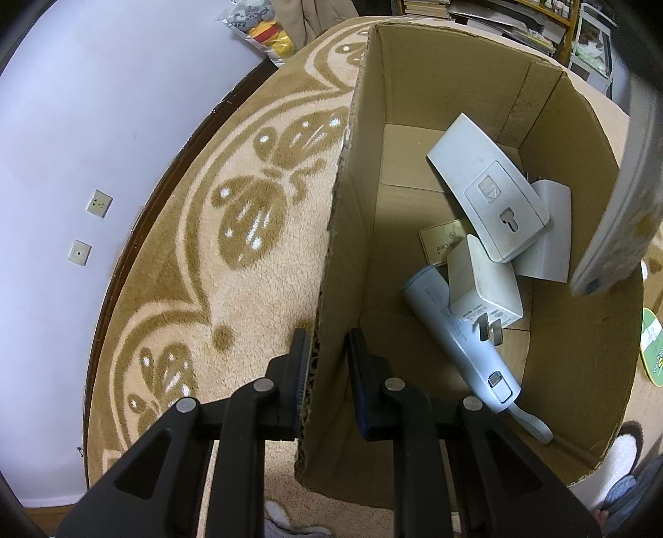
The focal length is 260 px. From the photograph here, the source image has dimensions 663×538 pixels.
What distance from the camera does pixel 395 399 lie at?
6.9 cm

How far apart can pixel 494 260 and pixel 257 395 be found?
144 millimetres

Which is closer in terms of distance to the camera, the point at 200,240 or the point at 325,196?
the point at 325,196

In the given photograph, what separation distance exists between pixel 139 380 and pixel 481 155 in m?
0.39

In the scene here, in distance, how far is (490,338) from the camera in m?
0.13

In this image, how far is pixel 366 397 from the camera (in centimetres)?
7.4

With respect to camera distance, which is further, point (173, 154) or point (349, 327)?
point (173, 154)

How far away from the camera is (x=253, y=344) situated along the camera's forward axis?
7.56 inches

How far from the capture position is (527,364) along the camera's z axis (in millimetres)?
134

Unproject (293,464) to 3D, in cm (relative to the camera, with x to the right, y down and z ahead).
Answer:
(-2.7, 15.3, 15.8)

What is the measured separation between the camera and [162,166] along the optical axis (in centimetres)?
80.3

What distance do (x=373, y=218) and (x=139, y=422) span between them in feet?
1.14

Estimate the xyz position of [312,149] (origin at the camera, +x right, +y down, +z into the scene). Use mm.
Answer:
(-15, -117, 229)

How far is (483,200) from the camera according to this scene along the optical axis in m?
0.13

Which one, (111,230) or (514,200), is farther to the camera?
(111,230)

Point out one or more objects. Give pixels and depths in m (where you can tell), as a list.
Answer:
- white plug charger (485, 286): 0.117 m
- gold card (441, 244): 0.168 m
- open cardboard box (344, 199): 0.083 m
- remote control (618, 199)
- beige patterned carpet (249, 290): 0.207 m
- purple wall (83, 124)

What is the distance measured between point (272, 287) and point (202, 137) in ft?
3.28

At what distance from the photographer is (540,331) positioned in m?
0.13
